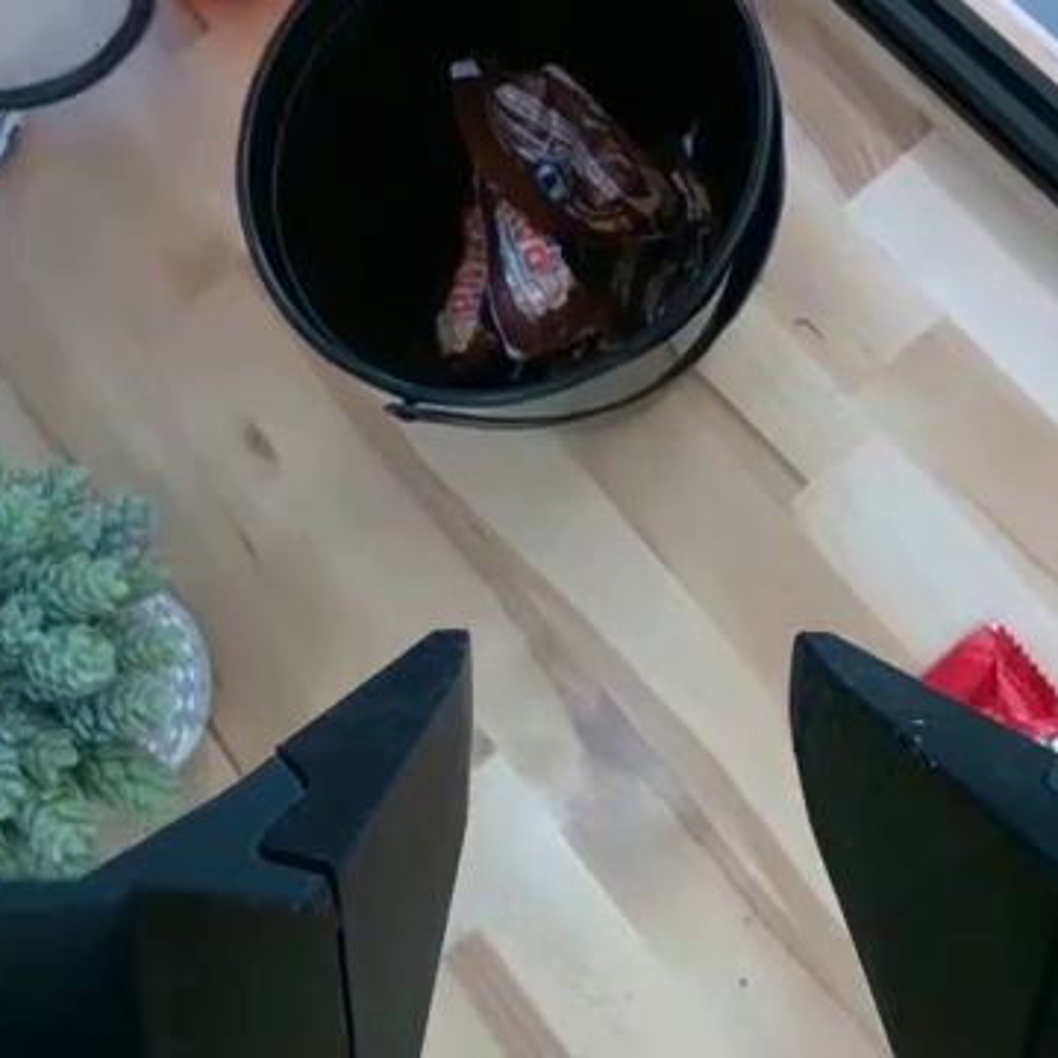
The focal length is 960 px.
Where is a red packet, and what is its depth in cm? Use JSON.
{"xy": [985, 674], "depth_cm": 30.8}
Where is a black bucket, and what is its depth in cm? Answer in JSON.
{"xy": [351, 157], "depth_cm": 30.0}
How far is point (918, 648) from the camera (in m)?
0.32
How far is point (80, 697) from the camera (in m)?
0.27
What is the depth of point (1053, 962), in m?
0.06
